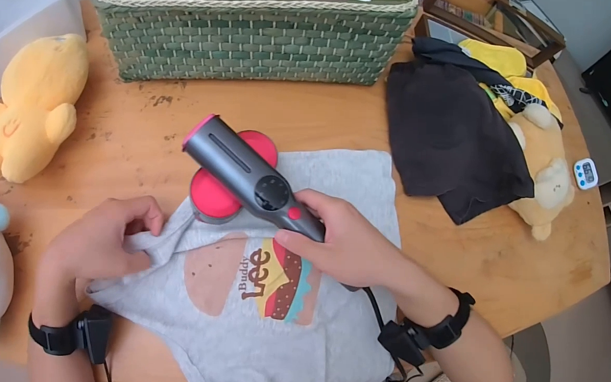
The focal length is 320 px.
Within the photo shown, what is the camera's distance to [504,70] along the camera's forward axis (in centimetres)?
51.7

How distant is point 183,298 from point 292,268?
13.5 cm

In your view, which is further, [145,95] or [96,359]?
[145,95]

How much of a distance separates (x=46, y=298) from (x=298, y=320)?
0.923 ft

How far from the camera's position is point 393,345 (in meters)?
0.314

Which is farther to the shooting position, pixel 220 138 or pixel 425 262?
pixel 425 262

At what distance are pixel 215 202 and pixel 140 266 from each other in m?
0.110

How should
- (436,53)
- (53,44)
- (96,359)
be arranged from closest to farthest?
1. (96,359)
2. (53,44)
3. (436,53)

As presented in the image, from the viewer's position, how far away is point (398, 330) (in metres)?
0.311

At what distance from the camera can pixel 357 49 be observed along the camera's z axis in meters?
0.387

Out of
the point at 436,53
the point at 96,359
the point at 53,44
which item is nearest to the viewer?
the point at 96,359

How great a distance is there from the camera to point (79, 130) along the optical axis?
0.379 m

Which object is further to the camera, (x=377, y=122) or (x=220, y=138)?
(x=377, y=122)

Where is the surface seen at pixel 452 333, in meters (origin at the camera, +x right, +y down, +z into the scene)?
(0.160, 0.148, 0.289)

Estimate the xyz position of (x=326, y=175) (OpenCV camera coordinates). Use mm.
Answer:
(27, -20, 420)

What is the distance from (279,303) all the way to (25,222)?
37.7 cm

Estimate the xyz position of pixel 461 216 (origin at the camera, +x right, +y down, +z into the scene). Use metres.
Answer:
(0.233, 0.037, 0.437)

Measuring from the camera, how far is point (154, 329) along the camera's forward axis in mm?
311

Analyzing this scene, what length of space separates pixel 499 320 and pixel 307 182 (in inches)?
15.03

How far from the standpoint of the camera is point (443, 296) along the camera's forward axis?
297 mm

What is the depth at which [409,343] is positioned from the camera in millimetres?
309

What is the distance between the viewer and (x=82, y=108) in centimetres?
38.5

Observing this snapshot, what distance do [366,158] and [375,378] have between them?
296mm
